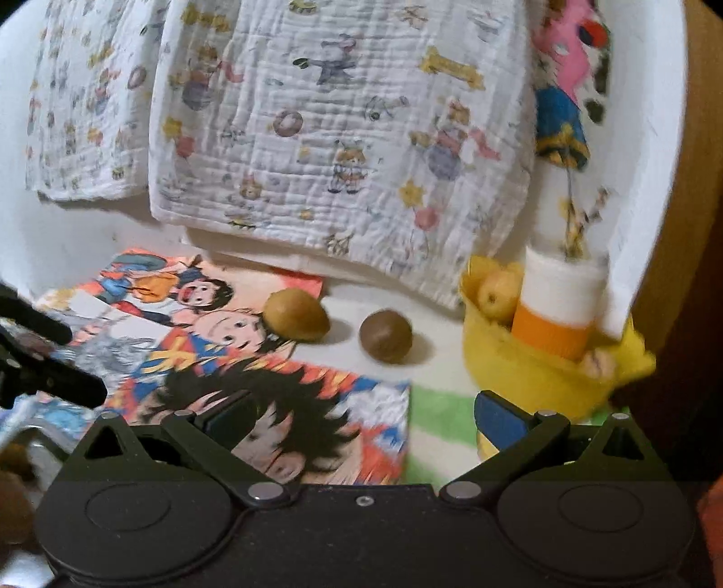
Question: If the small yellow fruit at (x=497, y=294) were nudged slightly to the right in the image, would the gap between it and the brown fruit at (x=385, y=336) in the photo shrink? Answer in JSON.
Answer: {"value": "no"}

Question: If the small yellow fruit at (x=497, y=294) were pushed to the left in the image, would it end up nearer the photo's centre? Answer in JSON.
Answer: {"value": "yes"}

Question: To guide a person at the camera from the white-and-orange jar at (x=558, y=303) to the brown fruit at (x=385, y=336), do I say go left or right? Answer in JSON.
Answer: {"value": "left"}

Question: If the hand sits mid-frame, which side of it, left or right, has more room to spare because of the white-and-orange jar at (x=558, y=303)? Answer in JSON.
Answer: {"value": "left"}

